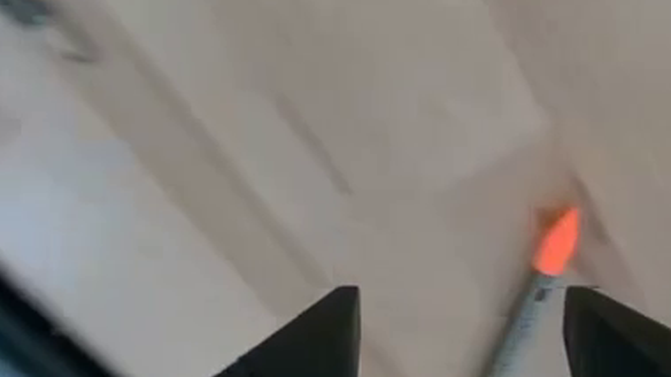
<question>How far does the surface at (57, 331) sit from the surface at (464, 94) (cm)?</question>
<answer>That's roughly 18.6 centimetres.</answer>
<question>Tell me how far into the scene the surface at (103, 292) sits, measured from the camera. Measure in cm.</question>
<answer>23.2 centimetres, roughly.</answer>
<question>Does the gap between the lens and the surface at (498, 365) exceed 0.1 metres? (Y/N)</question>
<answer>Y.</answer>
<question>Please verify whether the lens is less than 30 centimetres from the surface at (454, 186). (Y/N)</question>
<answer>Y.</answer>
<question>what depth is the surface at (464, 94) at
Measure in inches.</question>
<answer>Depth: 7.1 inches.</answer>
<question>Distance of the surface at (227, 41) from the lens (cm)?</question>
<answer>I'd estimate 18.2 centimetres.</answer>
